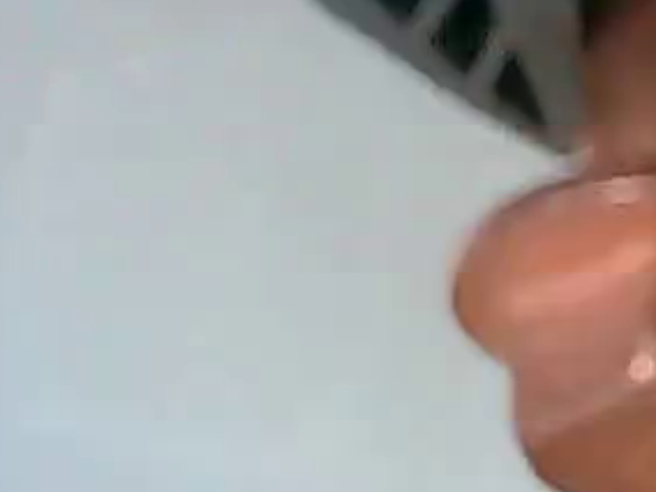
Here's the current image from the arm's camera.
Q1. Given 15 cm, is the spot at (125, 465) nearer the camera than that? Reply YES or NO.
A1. NO

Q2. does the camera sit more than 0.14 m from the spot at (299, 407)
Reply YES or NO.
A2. YES

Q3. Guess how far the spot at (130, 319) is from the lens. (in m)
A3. The depth is 0.306 m.

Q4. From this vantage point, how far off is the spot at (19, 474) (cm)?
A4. Its depth is about 29.7 cm.

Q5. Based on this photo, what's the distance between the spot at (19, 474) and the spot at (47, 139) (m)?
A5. It comes to 0.096 m.

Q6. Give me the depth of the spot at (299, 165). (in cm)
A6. Roughly 31.5 cm.

